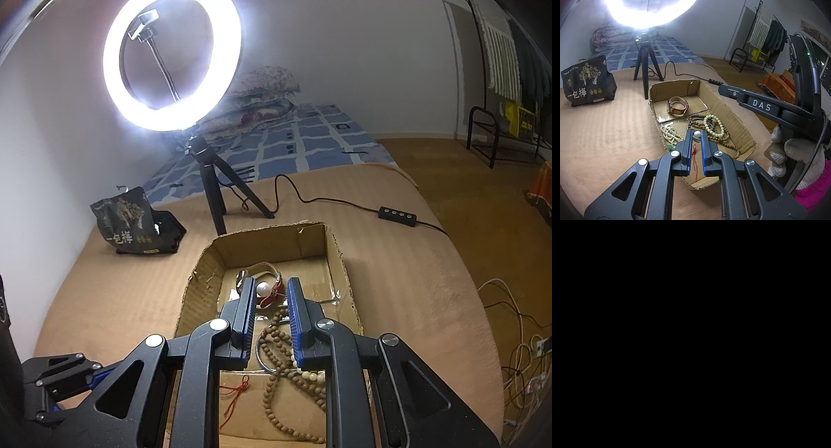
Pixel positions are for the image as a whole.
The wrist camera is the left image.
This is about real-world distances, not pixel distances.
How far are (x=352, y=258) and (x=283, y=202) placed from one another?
0.197 metres

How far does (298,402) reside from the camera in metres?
0.153

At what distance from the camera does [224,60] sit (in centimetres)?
18.3

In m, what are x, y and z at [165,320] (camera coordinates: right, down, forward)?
(-0.160, 0.137, 0.270)

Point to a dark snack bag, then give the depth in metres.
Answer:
(136,224), 0.364 metres

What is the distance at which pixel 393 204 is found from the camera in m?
0.344

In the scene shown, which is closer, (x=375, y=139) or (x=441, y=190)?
(x=441, y=190)

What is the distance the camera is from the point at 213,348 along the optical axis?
67 millimetres

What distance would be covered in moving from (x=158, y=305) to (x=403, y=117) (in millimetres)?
1796

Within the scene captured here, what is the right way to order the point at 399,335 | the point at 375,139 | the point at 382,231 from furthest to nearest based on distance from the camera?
the point at 375,139, the point at 382,231, the point at 399,335

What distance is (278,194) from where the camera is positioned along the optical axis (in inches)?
17.78

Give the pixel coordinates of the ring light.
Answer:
(172, 65)

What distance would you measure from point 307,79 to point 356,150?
964 millimetres

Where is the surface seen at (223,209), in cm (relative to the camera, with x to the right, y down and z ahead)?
(-10.3, -4.3, 44.2)

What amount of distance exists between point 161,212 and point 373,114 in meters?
1.538

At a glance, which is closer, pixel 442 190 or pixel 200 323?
pixel 200 323

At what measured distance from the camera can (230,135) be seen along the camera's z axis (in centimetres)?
100.3

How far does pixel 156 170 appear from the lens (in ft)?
3.171

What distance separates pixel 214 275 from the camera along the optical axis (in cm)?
28.3
